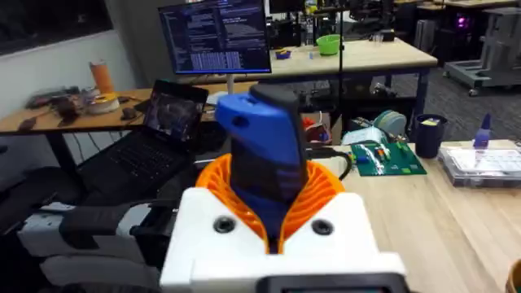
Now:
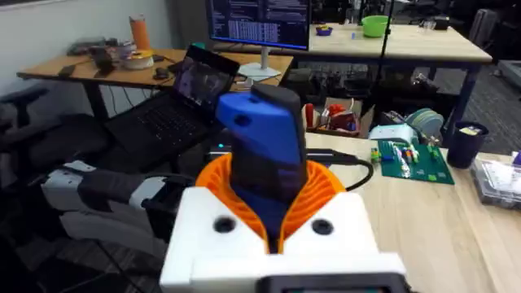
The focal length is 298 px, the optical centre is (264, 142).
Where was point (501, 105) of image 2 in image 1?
[455, 102]
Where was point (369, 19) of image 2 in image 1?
[322, 38]
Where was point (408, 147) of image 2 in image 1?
[379, 147]
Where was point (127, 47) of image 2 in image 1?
[90, 93]
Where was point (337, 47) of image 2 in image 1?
[297, 67]
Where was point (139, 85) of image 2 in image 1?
[106, 128]
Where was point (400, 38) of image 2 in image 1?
[354, 53]
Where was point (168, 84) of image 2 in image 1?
[136, 122]
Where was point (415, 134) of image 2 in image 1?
[383, 135]
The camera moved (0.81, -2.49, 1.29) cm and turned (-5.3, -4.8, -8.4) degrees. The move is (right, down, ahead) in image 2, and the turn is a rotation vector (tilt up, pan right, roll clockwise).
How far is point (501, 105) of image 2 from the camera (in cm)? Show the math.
Same point in image 1: (455, 102)
Lens distortion: small
With the camera's turn undone = (455, 102) rotated by (5.3, 4.8, 8.4) degrees = (501, 103)
Shift in y = 103 - 105 = -2 px, too small to triangulate
Estimated depth ≈ 304.0 cm
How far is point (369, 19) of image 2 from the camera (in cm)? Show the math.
Same point in image 1: (322, 38)
Lens distortion: small
With the camera's turn undone = (322, 38) rotated by (5.3, 4.8, 8.4) degrees = (369, 15)
Shift in y = 15 - 19 = -4 px, too small to triangulate
Estimated depth ≈ 246.8 cm
